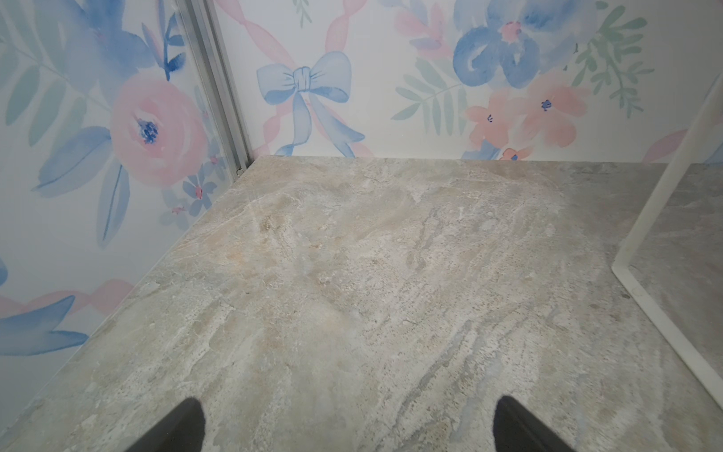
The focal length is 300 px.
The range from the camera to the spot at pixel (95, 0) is 29 centimeters.
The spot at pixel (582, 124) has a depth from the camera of 42 centimeters.
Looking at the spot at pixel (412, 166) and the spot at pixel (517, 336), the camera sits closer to the spot at pixel (517, 336).
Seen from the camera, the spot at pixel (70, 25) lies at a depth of 26 centimeters.
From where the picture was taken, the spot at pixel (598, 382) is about 19 centimeters away.
